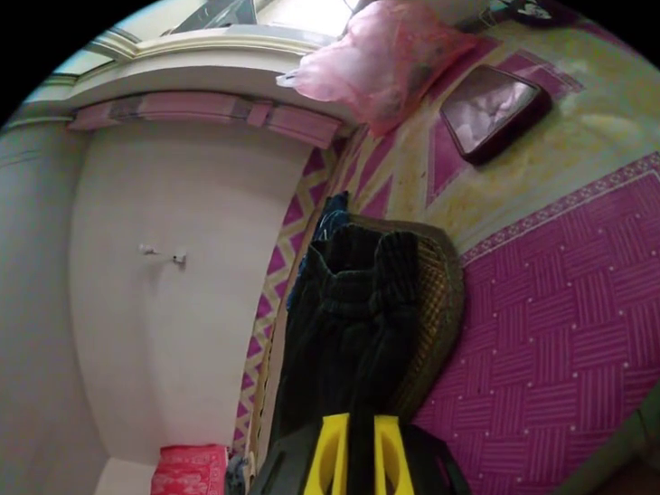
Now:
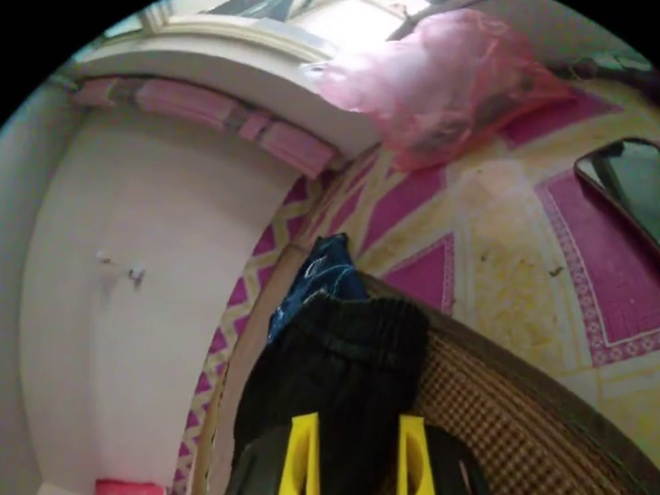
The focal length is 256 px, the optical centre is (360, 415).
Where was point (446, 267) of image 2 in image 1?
[386, 198]
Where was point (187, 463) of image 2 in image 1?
[245, 422]
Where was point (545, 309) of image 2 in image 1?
[421, 201]
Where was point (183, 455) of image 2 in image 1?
[242, 415]
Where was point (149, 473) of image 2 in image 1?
[211, 435]
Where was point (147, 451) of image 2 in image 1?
[208, 415]
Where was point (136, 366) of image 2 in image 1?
[190, 339]
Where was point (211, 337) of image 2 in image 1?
[256, 304]
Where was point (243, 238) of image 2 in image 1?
[272, 212]
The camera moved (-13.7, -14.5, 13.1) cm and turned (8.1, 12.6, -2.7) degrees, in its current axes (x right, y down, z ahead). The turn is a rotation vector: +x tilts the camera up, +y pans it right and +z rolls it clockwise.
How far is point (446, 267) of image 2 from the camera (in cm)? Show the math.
Match in image 1: (386, 198)
Lens distortion: too large to triangulate
Depth by eye ≈ 29.8 cm
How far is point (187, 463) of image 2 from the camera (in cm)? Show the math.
Match in image 1: (245, 422)
Lens distortion: too large to triangulate
Depth by eye ≈ 289.6 cm
